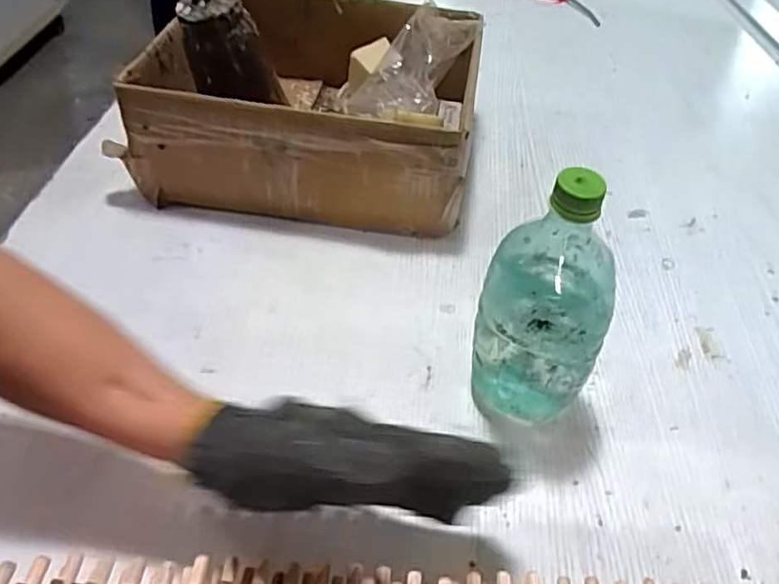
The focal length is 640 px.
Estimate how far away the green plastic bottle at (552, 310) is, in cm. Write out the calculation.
Edges: (583, 166), (516, 420)
Actual size ≈ 18.2 cm
Size in the image = √((583 - 516)² + (420 - 166)²) = 263 px
Depth = focal length · actual size / size in the image = 640 · 18.2 / 263 = 44.3 cm
